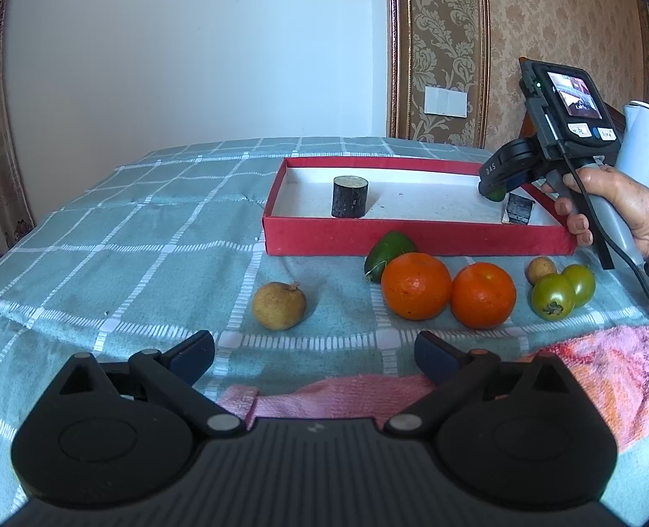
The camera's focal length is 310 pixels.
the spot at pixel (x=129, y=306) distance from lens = 19.0 cm
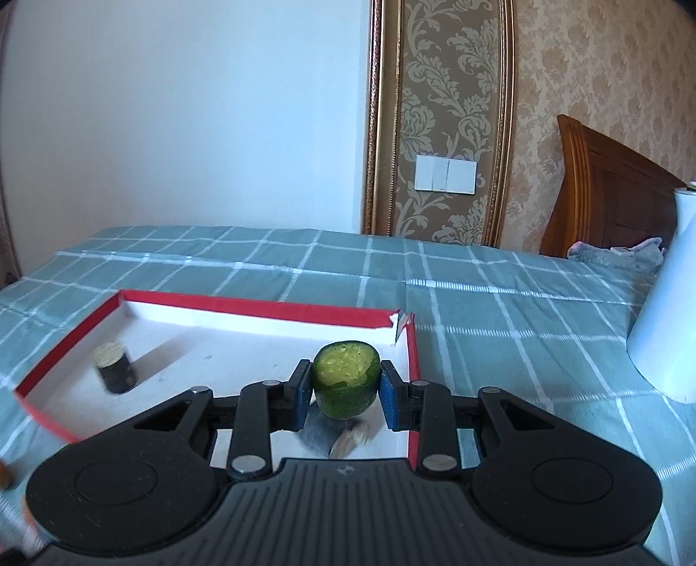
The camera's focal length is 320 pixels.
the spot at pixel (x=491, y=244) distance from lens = 88.4 cm
